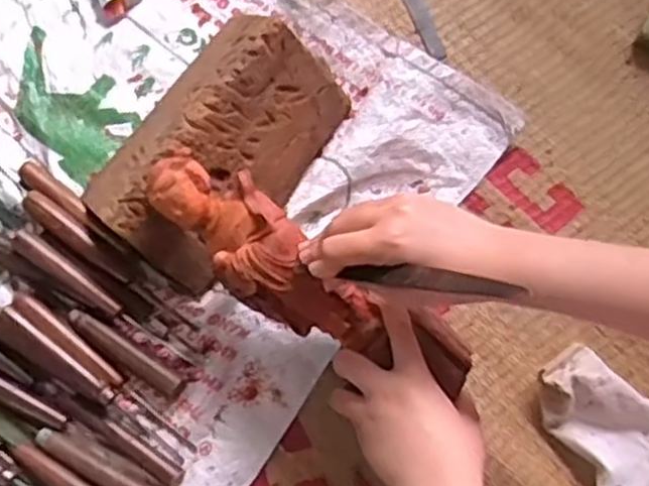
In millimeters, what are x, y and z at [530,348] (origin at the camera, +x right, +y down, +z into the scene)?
(166, 85, 624)

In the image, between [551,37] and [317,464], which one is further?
[551,37]

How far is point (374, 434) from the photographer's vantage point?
19.95 inches

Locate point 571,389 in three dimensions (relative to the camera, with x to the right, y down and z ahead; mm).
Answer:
(187, 111, 586)

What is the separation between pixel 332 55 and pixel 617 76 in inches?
9.51

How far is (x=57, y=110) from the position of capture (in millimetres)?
669

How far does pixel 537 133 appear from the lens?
0.649 metres

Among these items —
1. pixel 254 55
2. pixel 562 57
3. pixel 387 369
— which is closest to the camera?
pixel 387 369

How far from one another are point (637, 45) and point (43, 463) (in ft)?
1.946

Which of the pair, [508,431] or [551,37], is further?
[551,37]

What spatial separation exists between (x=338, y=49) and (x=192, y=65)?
12.5 cm

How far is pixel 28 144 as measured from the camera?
668 mm

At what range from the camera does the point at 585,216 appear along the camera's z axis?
2.111 feet

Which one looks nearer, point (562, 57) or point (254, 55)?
point (254, 55)

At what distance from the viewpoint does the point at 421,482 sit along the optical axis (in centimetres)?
47.4

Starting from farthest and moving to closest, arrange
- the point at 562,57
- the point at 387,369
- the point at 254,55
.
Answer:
1. the point at 562,57
2. the point at 254,55
3. the point at 387,369

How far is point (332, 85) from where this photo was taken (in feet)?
2.107

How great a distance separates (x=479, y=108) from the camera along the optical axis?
648 mm

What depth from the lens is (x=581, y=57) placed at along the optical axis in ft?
2.158

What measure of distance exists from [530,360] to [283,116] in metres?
0.279

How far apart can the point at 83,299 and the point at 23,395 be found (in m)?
0.088

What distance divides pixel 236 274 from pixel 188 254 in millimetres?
95

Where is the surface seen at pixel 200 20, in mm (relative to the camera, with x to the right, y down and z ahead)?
(-109, -194, 683)
